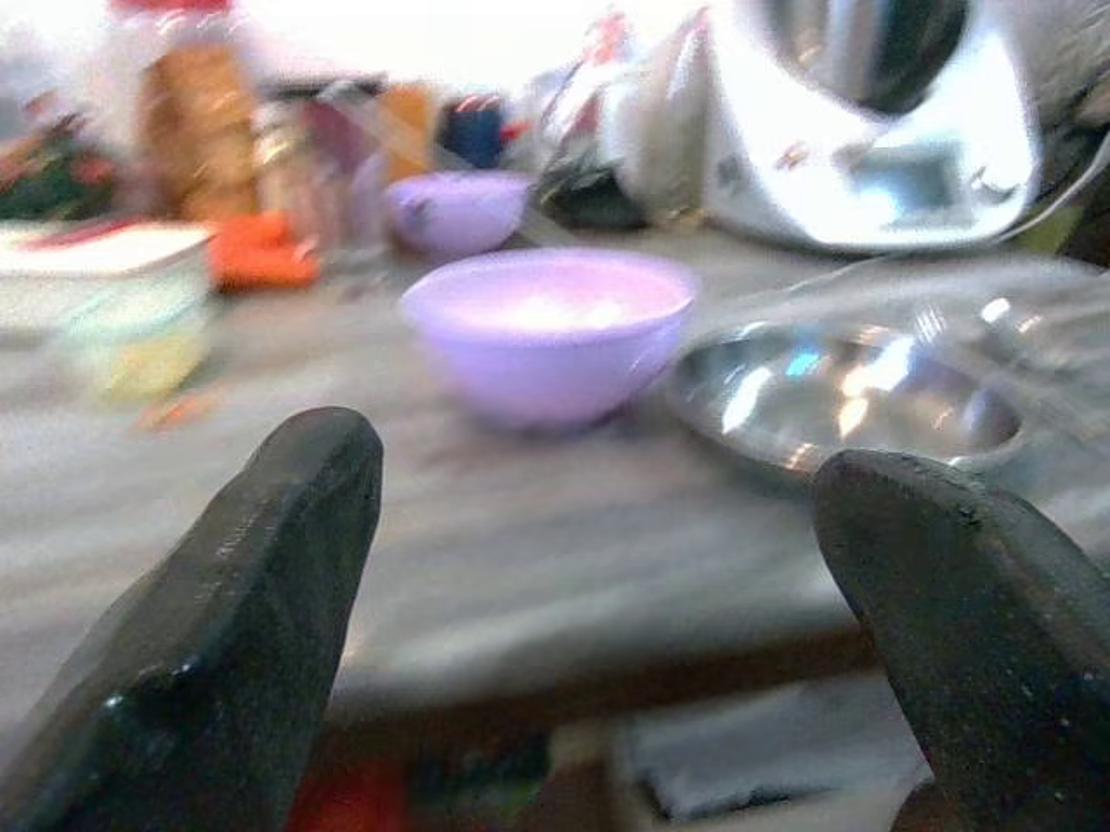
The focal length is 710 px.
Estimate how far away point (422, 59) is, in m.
0.800
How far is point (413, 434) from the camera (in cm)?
35.7
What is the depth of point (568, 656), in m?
0.237
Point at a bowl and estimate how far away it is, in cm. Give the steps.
Position in the image: (522, 368)
Endpoints: (422, 338), (679, 338)
Apparent size = 679 - 422 = 257 px
Actual size ≈ 12.2 cm
Distance = focal length × actual size / apparent size = 710 × 12.2 / 257 = 33.7 cm
